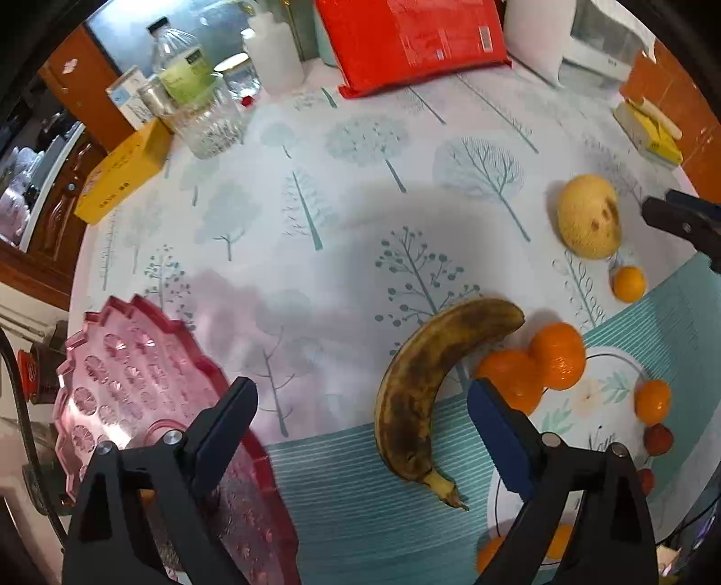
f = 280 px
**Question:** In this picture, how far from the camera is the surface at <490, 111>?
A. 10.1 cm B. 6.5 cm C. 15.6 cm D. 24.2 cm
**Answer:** D. 24.2 cm

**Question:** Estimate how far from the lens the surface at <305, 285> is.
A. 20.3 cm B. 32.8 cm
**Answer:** A. 20.3 cm

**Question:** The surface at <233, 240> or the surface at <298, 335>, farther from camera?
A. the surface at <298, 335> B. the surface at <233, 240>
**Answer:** B. the surface at <233, 240>

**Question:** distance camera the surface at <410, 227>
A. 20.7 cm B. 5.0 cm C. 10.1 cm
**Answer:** A. 20.7 cm

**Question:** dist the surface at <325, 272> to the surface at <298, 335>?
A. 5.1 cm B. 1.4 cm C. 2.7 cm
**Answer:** A. 5.1 cm

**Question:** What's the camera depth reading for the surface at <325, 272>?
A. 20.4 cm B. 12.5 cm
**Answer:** A. 20.4 cm

